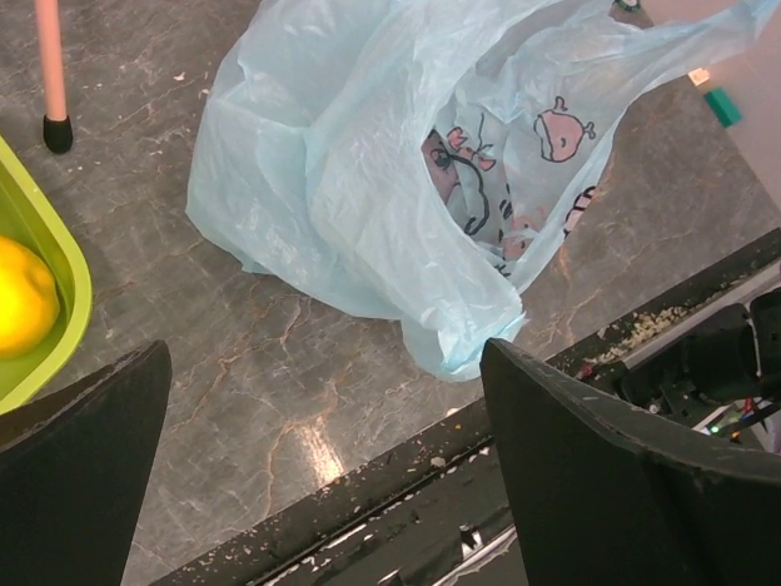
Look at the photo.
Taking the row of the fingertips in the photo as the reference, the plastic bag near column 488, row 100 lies above it.
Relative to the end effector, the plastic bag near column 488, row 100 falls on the right.
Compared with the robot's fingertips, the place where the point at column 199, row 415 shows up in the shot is lower.
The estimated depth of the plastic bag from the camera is 45.0 centimetres.
